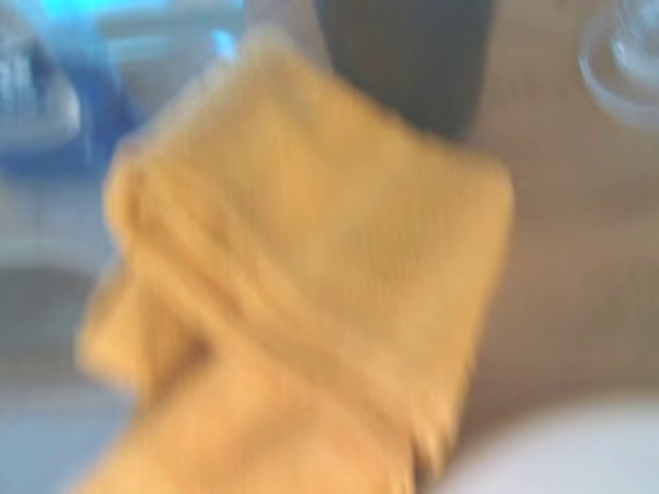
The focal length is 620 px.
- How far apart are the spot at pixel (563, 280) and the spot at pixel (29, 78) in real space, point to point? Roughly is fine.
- They're about 25 cm apart.
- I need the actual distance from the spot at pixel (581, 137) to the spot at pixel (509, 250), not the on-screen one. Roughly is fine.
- They're about 7 cm apart.
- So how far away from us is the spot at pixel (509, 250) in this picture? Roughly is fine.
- Looks like 29 cm.
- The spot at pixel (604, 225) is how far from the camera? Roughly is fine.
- Roughly 29 cm.
